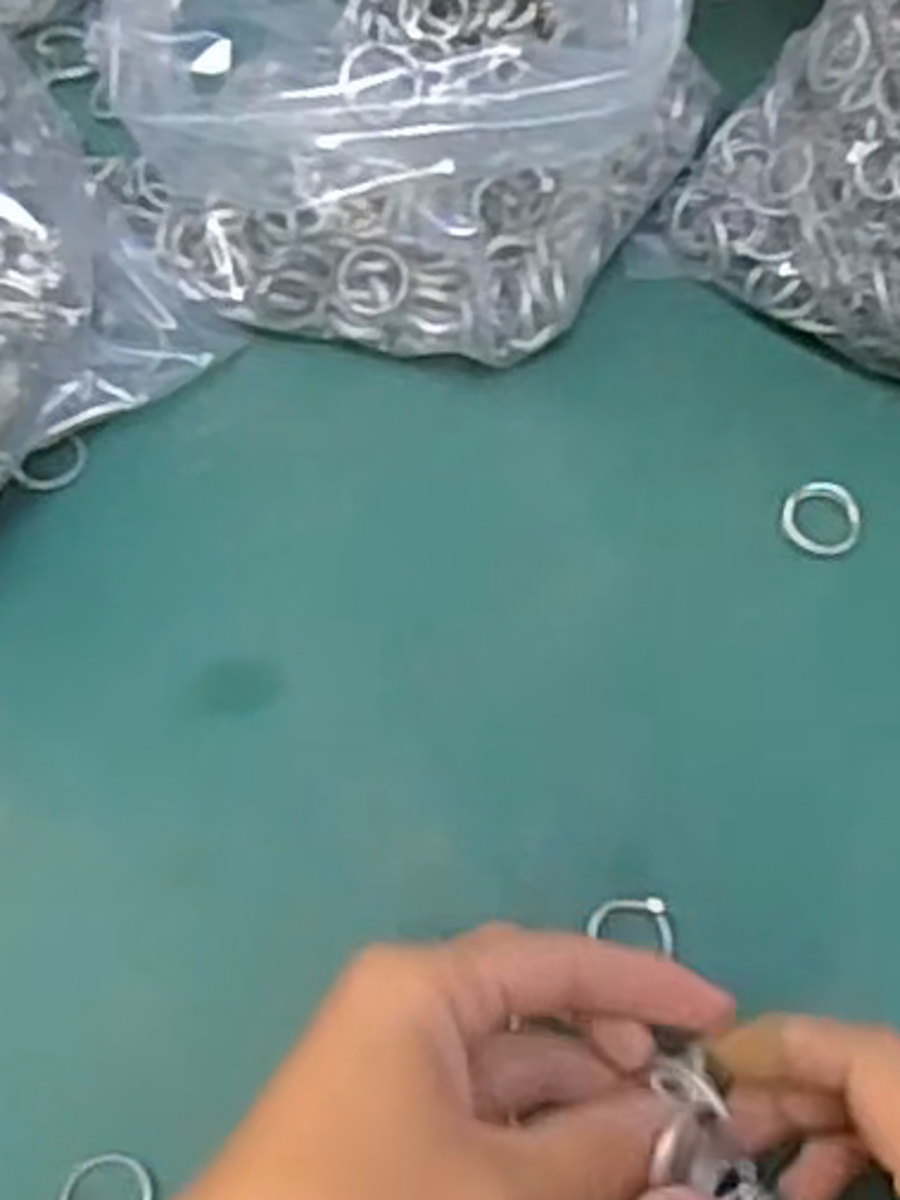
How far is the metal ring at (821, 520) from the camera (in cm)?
42.1
